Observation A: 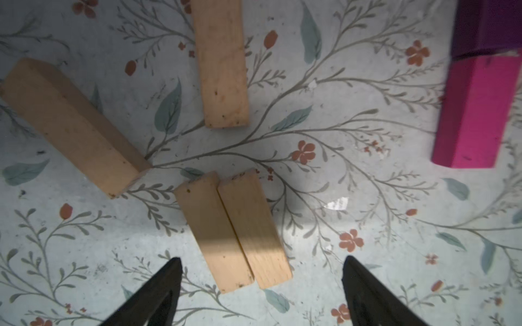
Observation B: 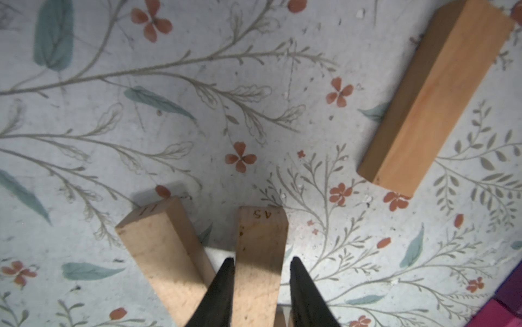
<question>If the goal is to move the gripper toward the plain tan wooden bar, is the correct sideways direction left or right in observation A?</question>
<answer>left</answer>
